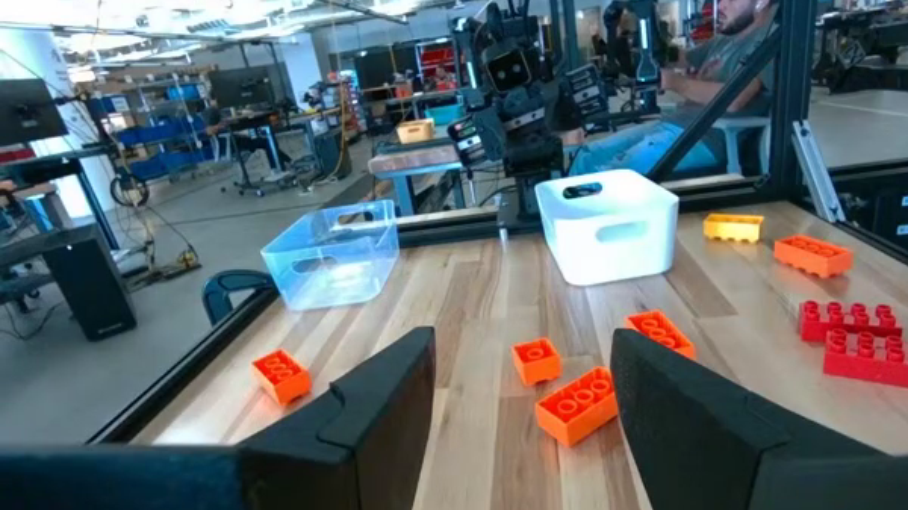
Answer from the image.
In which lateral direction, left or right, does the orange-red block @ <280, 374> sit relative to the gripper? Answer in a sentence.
In this image, the orange-red block @ <280, 374> sits on the gripper's left.
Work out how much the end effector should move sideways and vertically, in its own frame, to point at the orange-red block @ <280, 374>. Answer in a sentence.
Aligning the claw with the orange-red block @ <280, 374> in the tool frame takes 0.200m left and 0.187m down.
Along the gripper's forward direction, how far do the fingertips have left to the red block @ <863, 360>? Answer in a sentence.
The axial distance from the jaws to the red block @ <863, 360> is 0.210m.
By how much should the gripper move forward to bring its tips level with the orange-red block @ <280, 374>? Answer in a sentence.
The forward offset of the orange-red block @ <280, 374> from the gripper's fingertips along the tool axis is 0.287m.
